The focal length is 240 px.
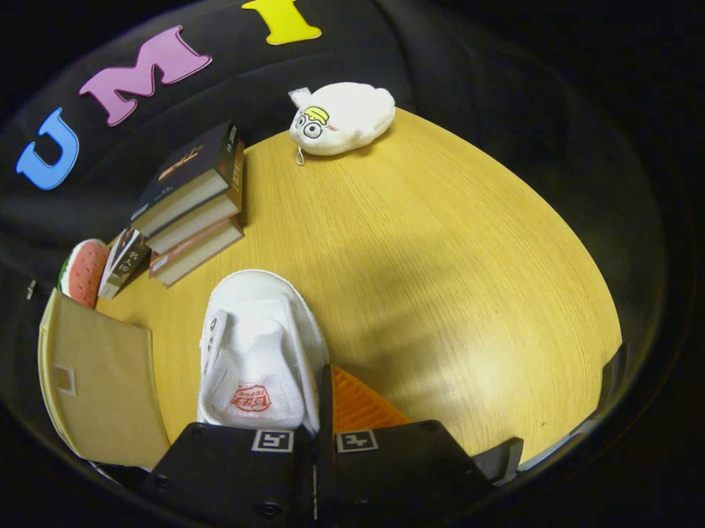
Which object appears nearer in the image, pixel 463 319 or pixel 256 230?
pixel 463 319

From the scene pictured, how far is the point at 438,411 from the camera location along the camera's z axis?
146 mm

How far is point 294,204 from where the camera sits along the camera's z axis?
0.320m

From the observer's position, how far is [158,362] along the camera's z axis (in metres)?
0.221

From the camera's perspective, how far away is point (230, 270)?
282 millimetres

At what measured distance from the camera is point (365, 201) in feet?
0.932

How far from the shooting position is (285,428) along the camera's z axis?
7.5cm

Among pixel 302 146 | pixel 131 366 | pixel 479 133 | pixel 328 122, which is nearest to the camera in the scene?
pixel 131 366

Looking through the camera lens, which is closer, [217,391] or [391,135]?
[217,391]

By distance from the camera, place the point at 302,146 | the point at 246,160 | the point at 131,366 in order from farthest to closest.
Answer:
1. the point at 246,160
2. the point at 302,146
3. the point at 131,366

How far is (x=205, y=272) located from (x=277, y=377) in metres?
0.259

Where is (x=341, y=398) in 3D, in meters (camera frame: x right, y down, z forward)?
(-0.003, 0.073, 0.098)

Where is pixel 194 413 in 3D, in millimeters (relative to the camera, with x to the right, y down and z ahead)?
(-170, 197, 175)

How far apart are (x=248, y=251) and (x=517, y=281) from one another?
12.13 inches

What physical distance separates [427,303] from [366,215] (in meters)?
0.135

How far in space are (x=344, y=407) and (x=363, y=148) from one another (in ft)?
1.274

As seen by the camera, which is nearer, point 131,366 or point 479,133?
point 131,366

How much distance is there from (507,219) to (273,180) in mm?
357

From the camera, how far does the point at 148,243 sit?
0.814 feet

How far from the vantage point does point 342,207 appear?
11.44 inches

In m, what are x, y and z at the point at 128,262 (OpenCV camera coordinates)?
(-0.399, -0.008, 0.295)

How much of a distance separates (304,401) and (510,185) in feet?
1.018

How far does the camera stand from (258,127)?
0.531 meters
